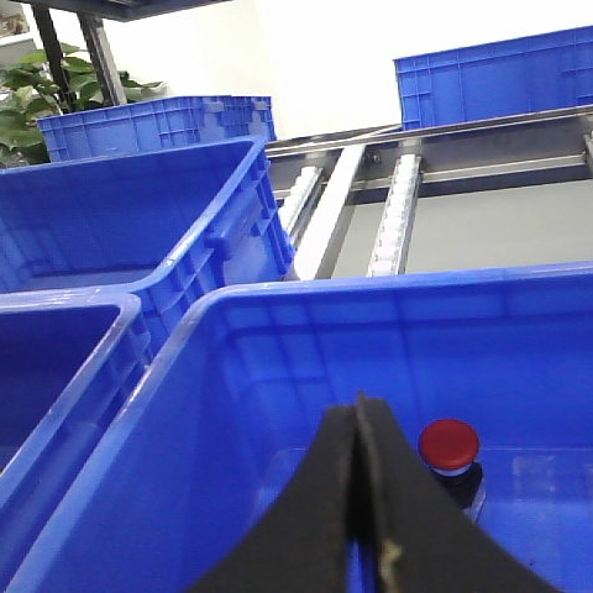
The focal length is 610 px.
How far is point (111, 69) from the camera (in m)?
2.06
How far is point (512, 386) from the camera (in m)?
0.43
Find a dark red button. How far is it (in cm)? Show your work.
Pixel: (449, 445)
Opposite edges: (419, 444), (478, 444)
Size in the image = 478 - 419 = 59 px
True size ≈ 3.8 cm
Distance from the camera = focal length · true size / size in the image = 610 · 3.8 / 59 = 39.3 cm
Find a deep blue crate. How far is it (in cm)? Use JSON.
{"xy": [539, 73], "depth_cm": 134.3}
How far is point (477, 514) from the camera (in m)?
0.43
